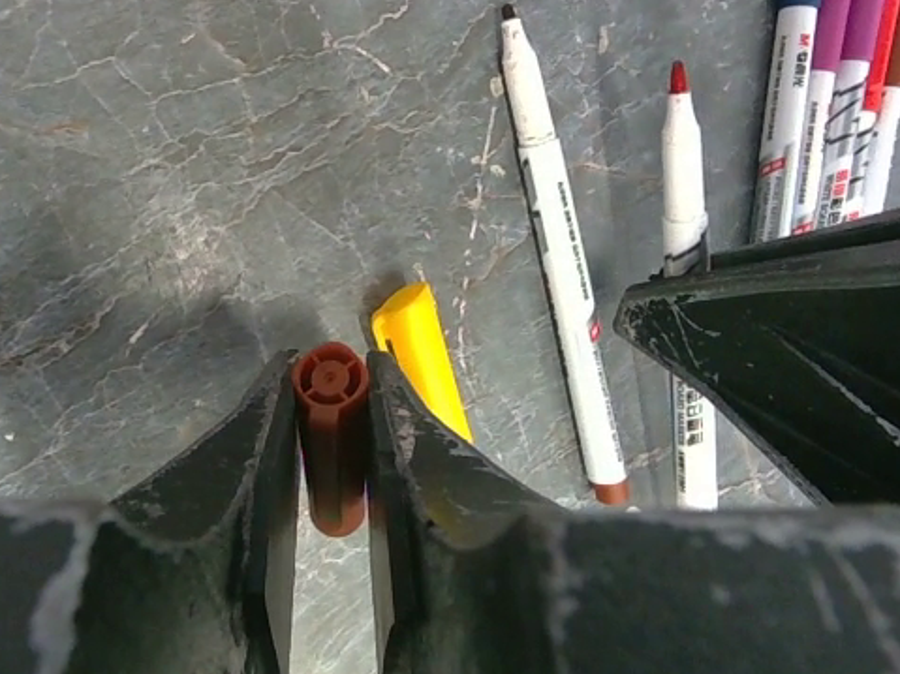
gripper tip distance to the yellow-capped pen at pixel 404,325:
20 mm
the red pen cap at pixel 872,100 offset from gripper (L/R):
right by 168 mm
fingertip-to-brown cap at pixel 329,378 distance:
31 mm
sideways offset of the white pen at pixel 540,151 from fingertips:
right by 49 mm
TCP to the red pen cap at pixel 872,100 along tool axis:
104 mm
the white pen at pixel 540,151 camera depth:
172 mm
